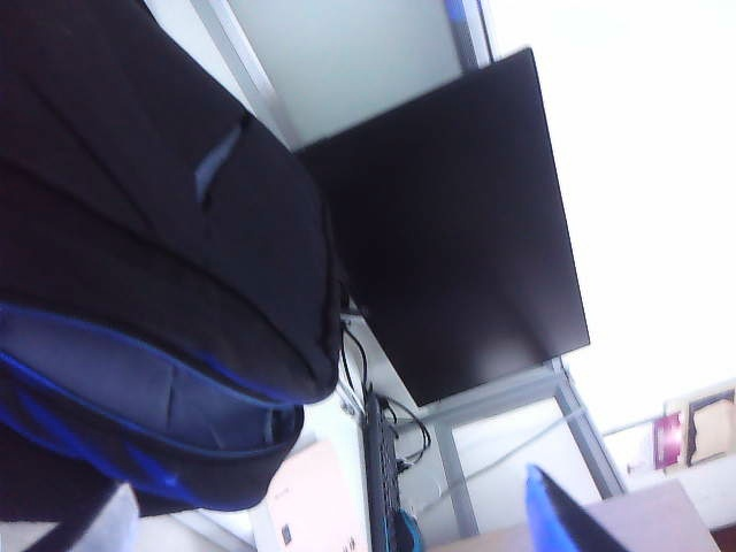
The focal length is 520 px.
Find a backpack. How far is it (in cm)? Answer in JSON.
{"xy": [150, 263], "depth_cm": 23.9}
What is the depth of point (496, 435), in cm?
107.0
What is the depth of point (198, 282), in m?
0.26
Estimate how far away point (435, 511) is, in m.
0.99
